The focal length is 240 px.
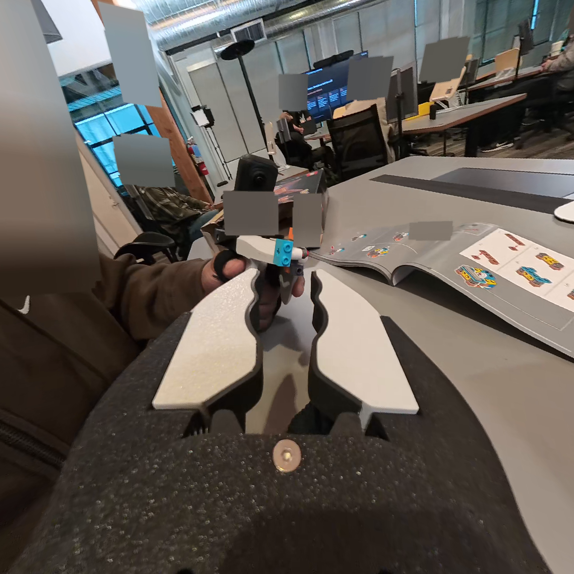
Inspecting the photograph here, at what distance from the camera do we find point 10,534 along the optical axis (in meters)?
0.141

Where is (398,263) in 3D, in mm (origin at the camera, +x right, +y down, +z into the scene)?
(141, -30, 305)

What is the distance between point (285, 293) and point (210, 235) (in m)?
0.359

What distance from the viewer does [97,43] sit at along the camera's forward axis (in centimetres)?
297.8

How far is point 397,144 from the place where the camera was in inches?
82.22

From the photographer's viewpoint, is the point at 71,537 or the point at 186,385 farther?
the point at 186,385

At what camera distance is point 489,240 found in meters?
0.264

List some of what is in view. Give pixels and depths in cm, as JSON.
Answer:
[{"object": "open instruction booklet", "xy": [465, 270], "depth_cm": 23.8}]

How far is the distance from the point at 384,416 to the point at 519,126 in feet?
14.637

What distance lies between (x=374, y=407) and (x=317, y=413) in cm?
15.3

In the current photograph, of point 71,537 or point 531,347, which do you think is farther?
point 531,347

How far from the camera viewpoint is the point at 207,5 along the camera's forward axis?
3.684 m

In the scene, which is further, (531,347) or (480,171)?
(480,171)

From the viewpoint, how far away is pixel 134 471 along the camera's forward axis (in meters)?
0.047

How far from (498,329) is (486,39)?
7964 mm

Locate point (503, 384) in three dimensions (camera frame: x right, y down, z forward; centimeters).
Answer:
(15.7, 7.1, 17.4)

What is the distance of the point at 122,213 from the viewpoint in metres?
3.577

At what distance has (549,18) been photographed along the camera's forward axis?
13.593ft
